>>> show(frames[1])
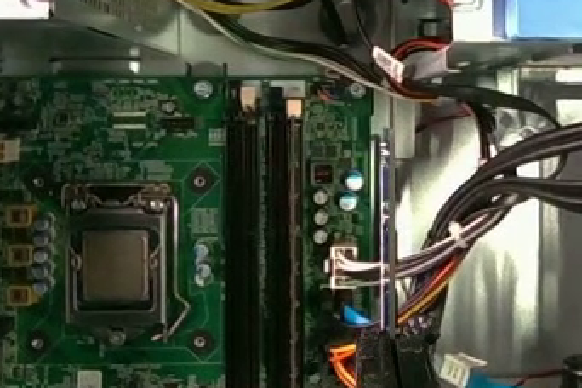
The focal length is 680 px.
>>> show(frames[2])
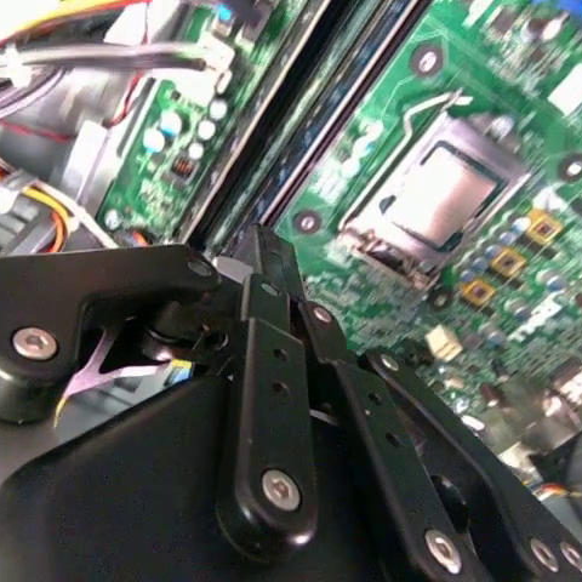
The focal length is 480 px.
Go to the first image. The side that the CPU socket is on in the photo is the left.
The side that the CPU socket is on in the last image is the right.
